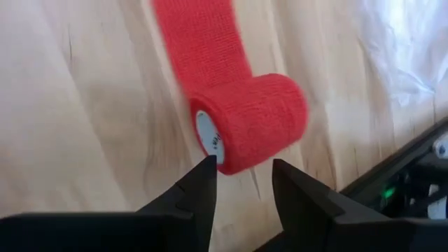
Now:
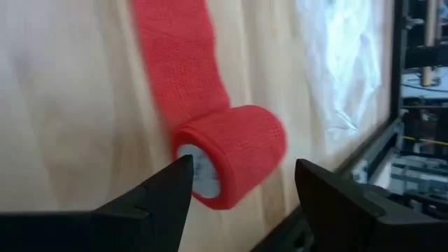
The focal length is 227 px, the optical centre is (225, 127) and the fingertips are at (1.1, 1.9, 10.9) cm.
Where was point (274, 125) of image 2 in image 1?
[293, 94]
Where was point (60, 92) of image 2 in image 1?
[100, 77]
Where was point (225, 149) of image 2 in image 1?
[232, 117]
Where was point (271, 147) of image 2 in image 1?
[286, 116]
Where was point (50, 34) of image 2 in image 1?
[86, 29]
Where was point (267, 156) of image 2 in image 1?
[280, 126]
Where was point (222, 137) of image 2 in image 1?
[229, 105]
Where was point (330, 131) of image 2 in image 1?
[395, 97]
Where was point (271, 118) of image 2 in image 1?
[291, 87]
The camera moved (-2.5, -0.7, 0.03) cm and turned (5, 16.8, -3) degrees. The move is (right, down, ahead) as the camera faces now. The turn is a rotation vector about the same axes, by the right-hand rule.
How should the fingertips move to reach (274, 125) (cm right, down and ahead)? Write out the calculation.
In image 1: (293, 94)
Lens distortion: small
With the camera's turn undone = (293, 94) rotated by (-5, -16.8, 3) degrees = (225, 117)
Parallax in x = 225 - 274 = -49 px
Pixels from centre = 225 - 225 = 0 px
Depth = (focal length * move right - pixels from centre * move ahead) / parallax = (227 * (-2.5) - 0 * 0.03) / (-49) = (-567.5 - 0) / (-49) = -567.5 / (-49) = 11.6 cm
Right of the camera = (x - centre x) * depth / focal length = (274 - 225) * 11.6 / 227 = 2.5 cm
Down from the camera = (y - centre y) * depth / focal length = (125 - 127) * 11.6 / 227 = -0.1 cm
From the fingertips = (right, down, depth) - fingertips = (2.5, -0.1, 11.6) - (1.1, 1.9, 10.9) = (1.4, -2.0, 0.7) cm
Between the fingers? maybe
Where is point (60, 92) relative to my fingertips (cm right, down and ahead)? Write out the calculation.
In image 1: (100, 77)
Lens distortion: small
With the camera's turn undone = (100, 77) rotated by (-5, -16.8, 3) degrees = (0, 78)
Parallax in x = 0 - 60 = -60 px
Pixels from centre = 0 - 225 = -225 px
Depth = (focal length * move right - pixels from centre * move ahead) / parallax = (227 * (-2.5) - (-225) * 0.03) / (-60) = (-567.5 - (-6.75)) / (-60) = -560.75 / (-60) = 9.3 cm
Right of the camera = (x - centre x) * depth / focal length = (60 - 225) * 9.3 / 227 = -6.8 cm
Down from the camera = (y - centre y) * depth / focal length = (92 - 127) * 9.3 / 227 = -1.4 cm
From the fingertips = (right, down, depth) - fingertips = (-6.8, -1.4, 9.3) - (1.1, 1.9, 10.9) = (-7.9, -3.3, -1.6) cm
Between the fingers? no
